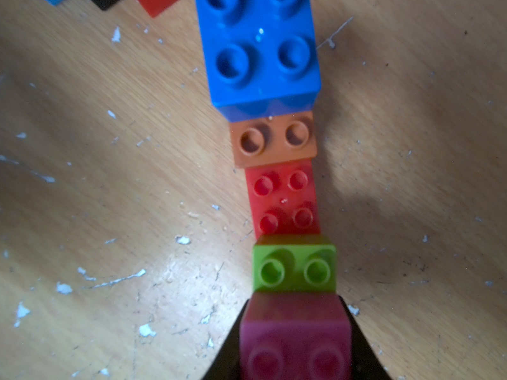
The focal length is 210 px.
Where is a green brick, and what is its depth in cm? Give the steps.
Location: (294, 260)
Endpoints: (252, 263), (335, 263)
Size in pixels = 335 - 252 = 83 px
Real size: about 3.0 cm
Distance = focal length * real size / size in pixels = 210 * 3.0 / 83 = 7.6 cm
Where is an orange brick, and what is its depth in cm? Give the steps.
Location: (273, 139)
Endpoints: (232, 146), (314, 134)
Size in pixels = sqrt((314 - 232)^2 + (146 - 134)^2) = 83 px
Real size: about 3.2 cm
Distance = focal length * real size / size in pixels = 210 * 3.2 / 83 = 8.1 cm
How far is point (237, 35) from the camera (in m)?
0.07
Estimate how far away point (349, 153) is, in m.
0.12
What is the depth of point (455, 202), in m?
0.12
